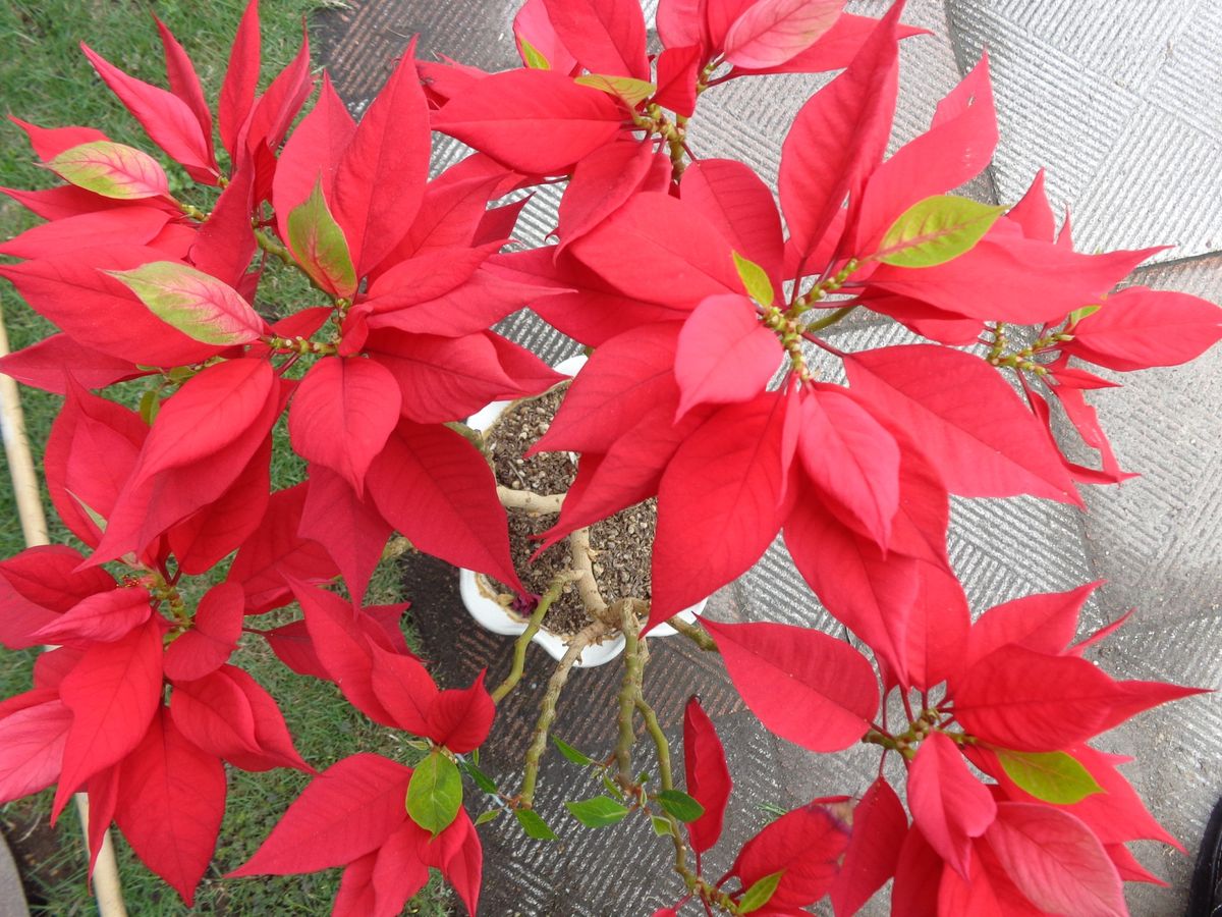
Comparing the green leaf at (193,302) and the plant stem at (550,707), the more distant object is the plant stem.
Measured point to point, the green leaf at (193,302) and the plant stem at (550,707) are 36.1 cm apart.
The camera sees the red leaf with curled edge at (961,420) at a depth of 51.0 cm.
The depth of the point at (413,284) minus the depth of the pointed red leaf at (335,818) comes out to -8.6 cm.
